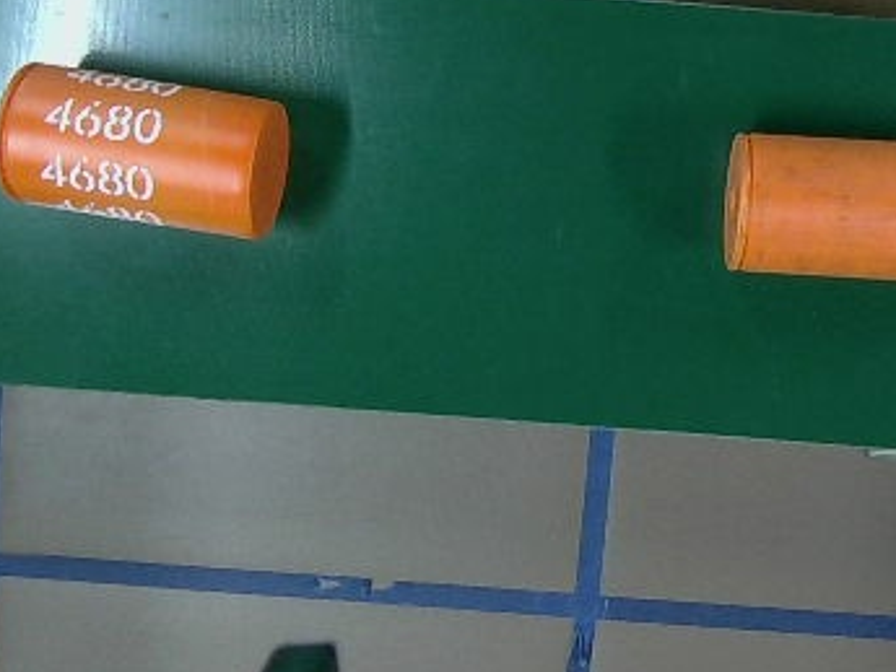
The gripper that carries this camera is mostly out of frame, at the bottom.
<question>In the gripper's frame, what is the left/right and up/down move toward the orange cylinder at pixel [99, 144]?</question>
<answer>176 millimeters left / 59 millimeters up</answer>
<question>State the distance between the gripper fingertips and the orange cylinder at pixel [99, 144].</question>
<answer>roughly 298 millimeters</answer>
